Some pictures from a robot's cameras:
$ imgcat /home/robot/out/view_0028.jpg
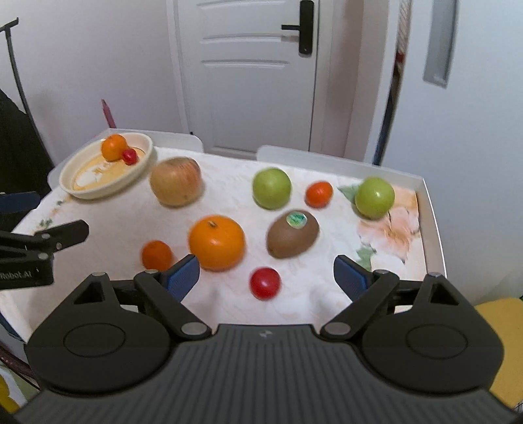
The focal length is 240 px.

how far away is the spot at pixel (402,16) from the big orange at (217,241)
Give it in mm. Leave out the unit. 407
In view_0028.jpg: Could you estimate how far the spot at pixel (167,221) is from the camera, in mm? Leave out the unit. 314
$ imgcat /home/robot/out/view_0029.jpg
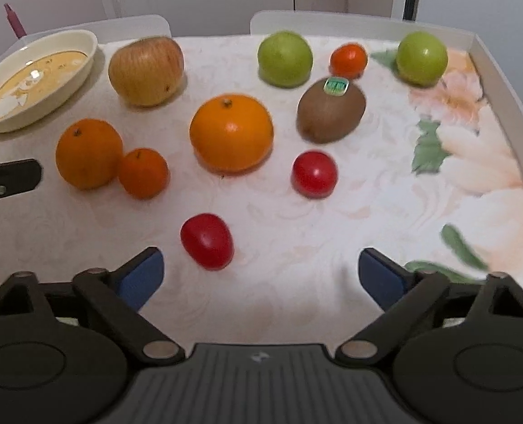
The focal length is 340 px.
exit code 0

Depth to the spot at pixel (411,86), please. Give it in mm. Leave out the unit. 306
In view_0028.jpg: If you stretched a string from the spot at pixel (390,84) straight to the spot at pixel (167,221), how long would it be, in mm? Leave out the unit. 397
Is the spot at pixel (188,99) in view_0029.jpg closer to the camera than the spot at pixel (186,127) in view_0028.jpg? Yes
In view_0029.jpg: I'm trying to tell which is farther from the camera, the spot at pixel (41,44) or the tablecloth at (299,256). spot at pixel (41,44)
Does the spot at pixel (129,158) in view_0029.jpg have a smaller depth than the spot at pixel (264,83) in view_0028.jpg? Yes
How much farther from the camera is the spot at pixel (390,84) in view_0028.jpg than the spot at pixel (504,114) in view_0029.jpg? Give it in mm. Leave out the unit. 63
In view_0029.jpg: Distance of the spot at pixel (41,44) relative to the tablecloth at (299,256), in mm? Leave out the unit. 472
